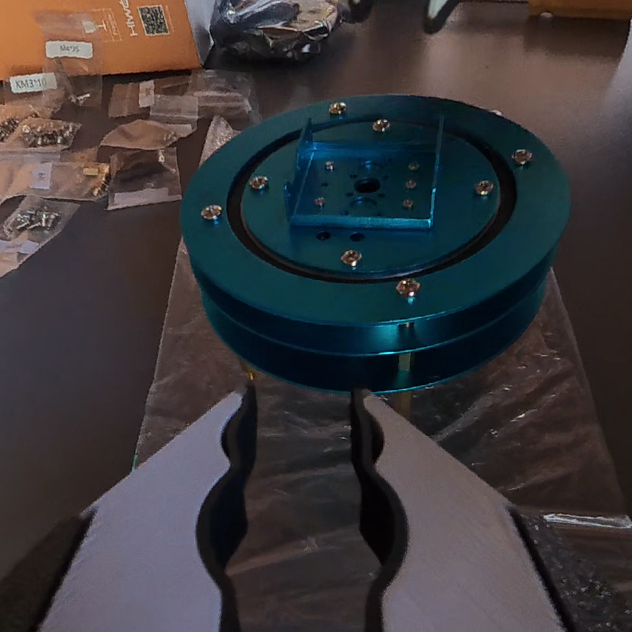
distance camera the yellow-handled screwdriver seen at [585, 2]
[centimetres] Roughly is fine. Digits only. 45
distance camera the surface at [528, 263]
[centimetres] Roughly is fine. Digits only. 17
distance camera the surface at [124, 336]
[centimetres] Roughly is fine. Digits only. 27
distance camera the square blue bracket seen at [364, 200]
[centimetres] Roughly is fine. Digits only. 20
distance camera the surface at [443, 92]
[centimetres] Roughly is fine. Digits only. 41
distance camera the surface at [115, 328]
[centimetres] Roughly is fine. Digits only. 28
